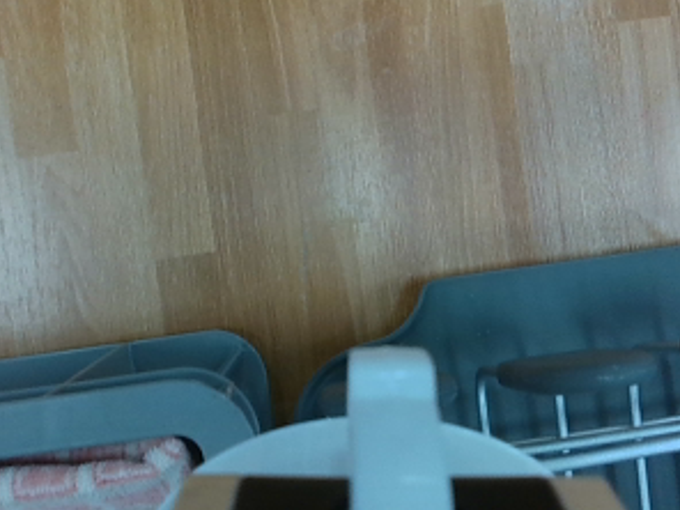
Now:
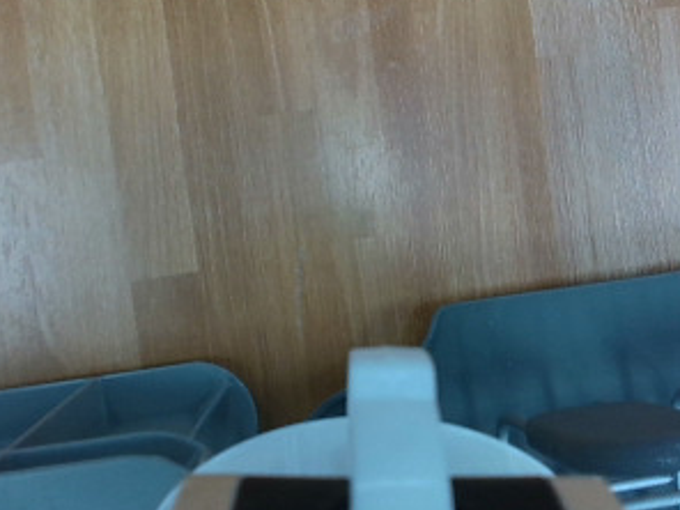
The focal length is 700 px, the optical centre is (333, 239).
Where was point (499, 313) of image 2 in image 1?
[479, 287]
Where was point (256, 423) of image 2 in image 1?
[266, 384]
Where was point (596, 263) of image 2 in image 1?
[565, 245]
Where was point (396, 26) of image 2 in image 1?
[389, 37]
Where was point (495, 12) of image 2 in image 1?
[475, 25]
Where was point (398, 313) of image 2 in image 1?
[391, 289]
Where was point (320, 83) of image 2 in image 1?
[322, 87]
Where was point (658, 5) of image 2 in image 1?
[618, 19]
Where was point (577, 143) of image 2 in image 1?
[548, 140]
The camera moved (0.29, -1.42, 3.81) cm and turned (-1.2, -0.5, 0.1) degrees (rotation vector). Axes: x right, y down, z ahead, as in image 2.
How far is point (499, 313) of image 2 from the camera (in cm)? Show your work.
In image 1: (479, 287)
Lens distortion: small
Without the rotation = (479, 287) rotated by (1.2, 0.5, -0.1) degrees = (485, 272)
Parallax in y = 272 - 313 = -41 px
Pixels from centre = 272 - 239 = 33 px
Depth = (focal length × move down - pixels from centre × move ahead) / parallax = (700 × (-1.42) - 33 × 3.81) / (-41) = (-994 - 125.73) / (-41) = -1119.73 / (-41) = 27.3 cm
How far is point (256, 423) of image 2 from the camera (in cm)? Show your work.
In image 1: (266, 384)
Lens distortion: small
Without the rotation = (266, 384) rotated by (1.2, 0.5, -0.1) degrees = (273, 369)
Parallax in y = 369 - 423 = -54 px
Pixels from centre = 369 - 239 = 130 px
Depth = (focal length × move down - pixels from centre × move ahead) / parallax = (700 × (-1.42) - 130 × 3.81) / (-54) = (-994 - 495.3) / (-54) = -1489.3 / (-54) = 27.6 cm
